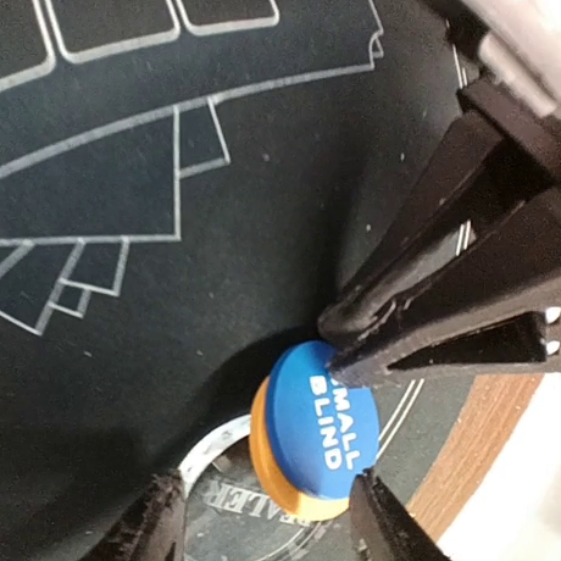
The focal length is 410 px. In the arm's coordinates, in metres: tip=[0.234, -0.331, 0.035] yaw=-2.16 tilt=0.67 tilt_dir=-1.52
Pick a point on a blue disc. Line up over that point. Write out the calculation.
Blue disc: pixel (321, 422)
Spot straight below the gripper: (254, 482)
Gap right in the picture ≈ 0.022 m
Gap up in the picture ≈ 0.011 m
Picture right, in the arm's axes = (cos(yaw), sin(yaw)) = (cos(-2.16), sin(-2.16)) = (-0.556, -0.831)
Picture up, in the arm's axes = (-sin(yaw), cos(yaw)) = (0.831, -0.556)
Move = gap right × picture right + gap up × picture up = 0.022 × (-0.556, -0.831) + 0.011 × (0.831, -0.556) = (-0.003, -0.024) m
Target = tip + move = (0.234, -0.331) + (-0.003, -0.024) = (0.231, -0.355) m
Distance to move = √((-0.003)² + (-0.024)²) = 0.024 m
Already lined up (within 0.02 m)? 0.024 ≥ 0.02, so no
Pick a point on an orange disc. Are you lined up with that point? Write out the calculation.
Orange disc: pixel (296, 503)
Spot straight below the gripper: (254, 482)
Gap right in the picture ≈ 0.009 m
Gap up in the picture ≈ -0.007 m
Picture right, in the arm's axes = (cos(yaw), sin(yaw)) = (cos(-2.16), sin(-2.16)) = (-0.556, -0.831)
Picture up, in the arm's axes = (-sin(yaw), cos(yaw)) = (0.831, -0.556)
Move = gap right × picture right + gap up × picture up = 0.009 × (-0.556, -0.831) + (-0.007) × (0.831, -0.556) = (-0.011, -0.004) m
Target = tip + move = (0.234, -0.331) + (-0.011, -0.004) = (0.223, -0.335) m
Distance to move = √((-0.011)² + (-0.004)²) = 0.012 m
Lined up (within 0.02 m)? 0.012 < 0.02, so yes
